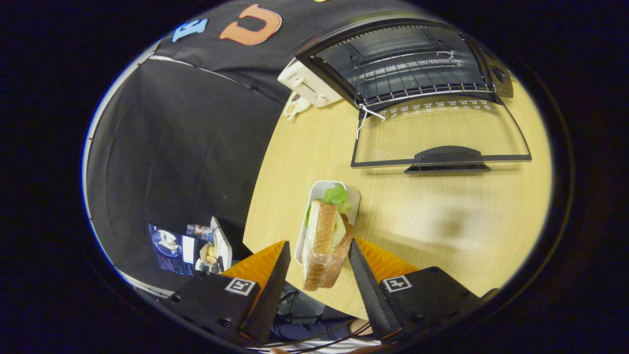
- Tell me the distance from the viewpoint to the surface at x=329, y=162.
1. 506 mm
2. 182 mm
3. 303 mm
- 3.
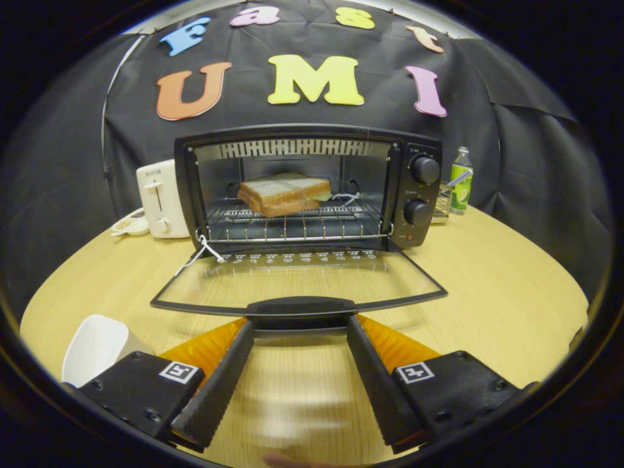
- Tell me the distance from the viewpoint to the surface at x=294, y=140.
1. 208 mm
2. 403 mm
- 1.
